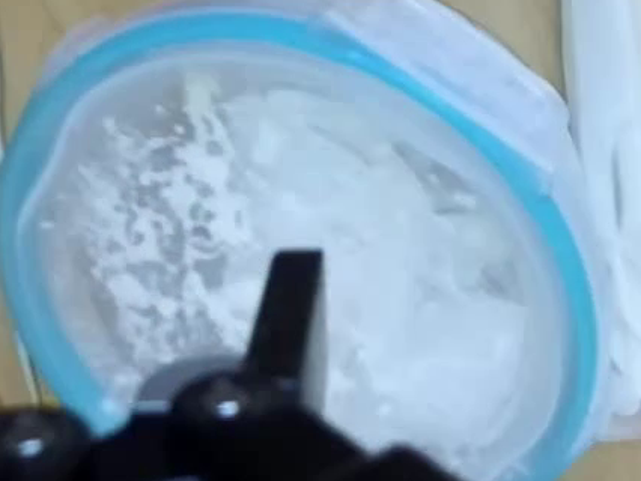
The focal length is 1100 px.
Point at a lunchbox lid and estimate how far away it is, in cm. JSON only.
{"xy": [328, 148], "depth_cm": 25.8}
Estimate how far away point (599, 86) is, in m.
0.307
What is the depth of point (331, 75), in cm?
24.3
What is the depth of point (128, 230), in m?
0.287
